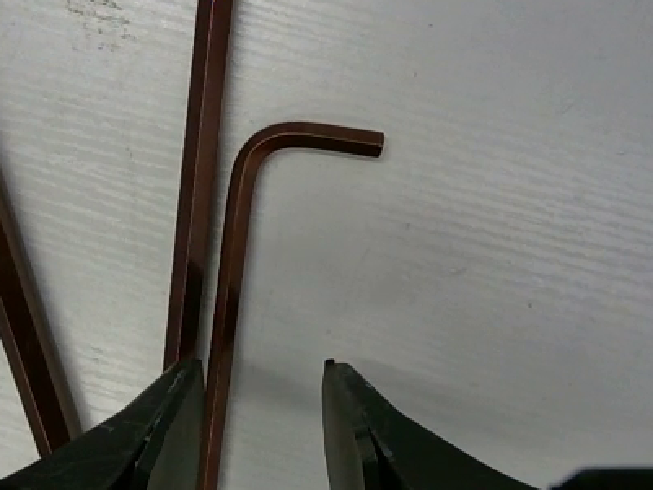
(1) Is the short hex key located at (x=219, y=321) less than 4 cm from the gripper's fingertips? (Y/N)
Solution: Y.
